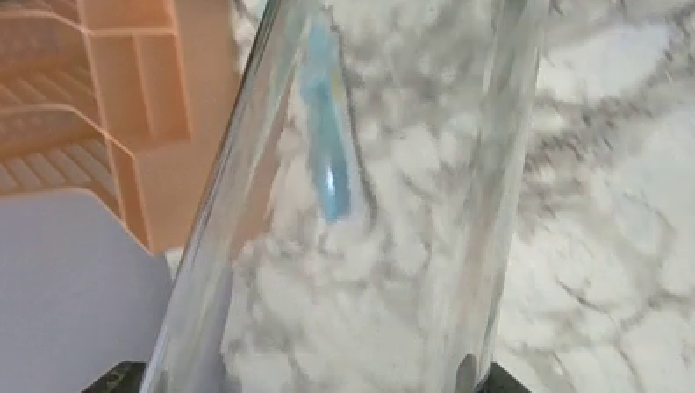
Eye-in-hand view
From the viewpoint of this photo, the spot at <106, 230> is 88.8 cm away.
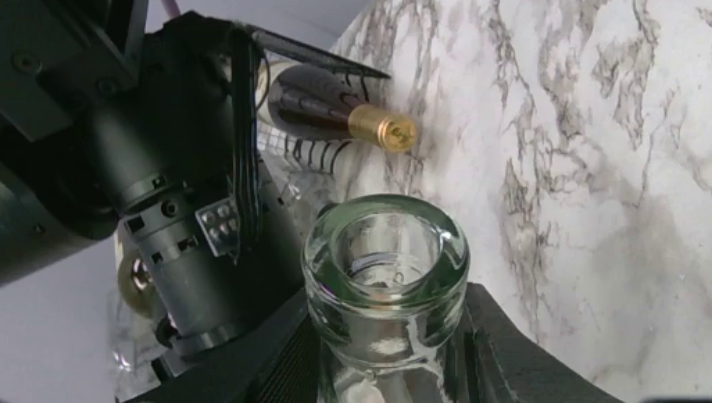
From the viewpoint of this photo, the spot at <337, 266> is 11.2 cm away.
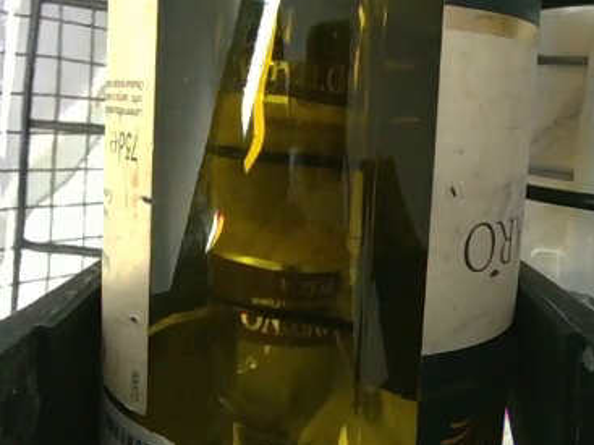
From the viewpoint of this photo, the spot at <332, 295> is 9.6 cm away.
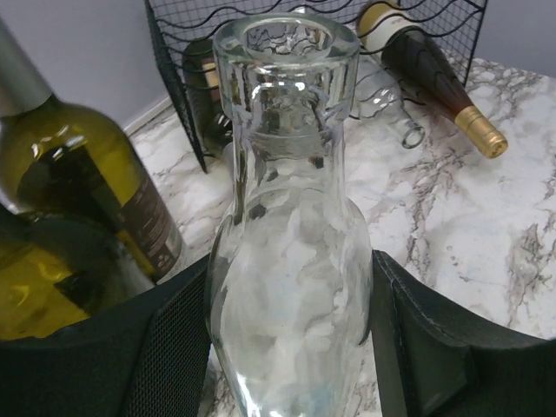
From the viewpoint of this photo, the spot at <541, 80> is 52.6 cm away.
